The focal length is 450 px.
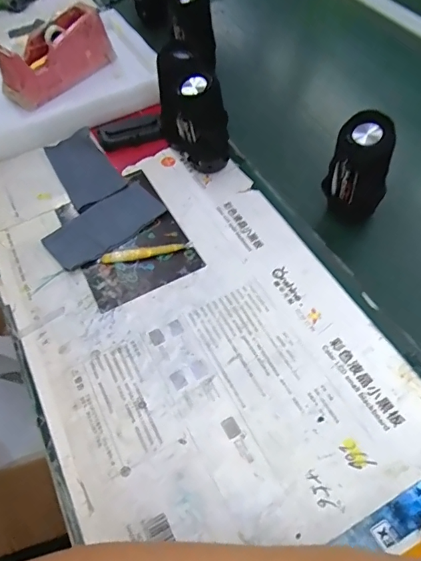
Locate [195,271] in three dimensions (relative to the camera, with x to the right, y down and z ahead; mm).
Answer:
(-19, -13, 587)

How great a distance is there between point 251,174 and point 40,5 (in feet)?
2.730

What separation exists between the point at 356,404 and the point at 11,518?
542 mm

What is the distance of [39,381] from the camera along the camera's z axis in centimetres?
51.2

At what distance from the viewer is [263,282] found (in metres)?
0.570

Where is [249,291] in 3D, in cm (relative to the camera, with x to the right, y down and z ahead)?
(4.8, 1.4, 56.5)

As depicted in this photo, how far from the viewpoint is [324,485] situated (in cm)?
44.1

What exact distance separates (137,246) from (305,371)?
27.6cm

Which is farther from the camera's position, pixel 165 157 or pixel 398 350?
pixel 165 157

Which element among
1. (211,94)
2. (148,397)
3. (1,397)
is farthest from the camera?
(1,397)

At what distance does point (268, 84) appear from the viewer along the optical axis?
1.212 m

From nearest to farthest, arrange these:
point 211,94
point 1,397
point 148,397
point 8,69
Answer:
point 148,397 < point 211,94 < point 8,69 < point 1,397

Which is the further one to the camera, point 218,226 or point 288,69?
point 288,69

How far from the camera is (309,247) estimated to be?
23.25 inches

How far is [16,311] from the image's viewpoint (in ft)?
1.869

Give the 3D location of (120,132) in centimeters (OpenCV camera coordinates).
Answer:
(-15.1, -24.9, 74.7)

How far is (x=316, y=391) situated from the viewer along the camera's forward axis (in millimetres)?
492

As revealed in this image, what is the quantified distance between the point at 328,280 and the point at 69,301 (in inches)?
12.73

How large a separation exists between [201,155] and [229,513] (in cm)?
44.9

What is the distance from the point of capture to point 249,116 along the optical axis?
1.214m

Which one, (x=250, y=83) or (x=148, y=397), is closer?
(x=148, y=397)

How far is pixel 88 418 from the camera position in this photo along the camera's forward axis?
1.609ft

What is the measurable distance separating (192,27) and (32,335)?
578 millimetres
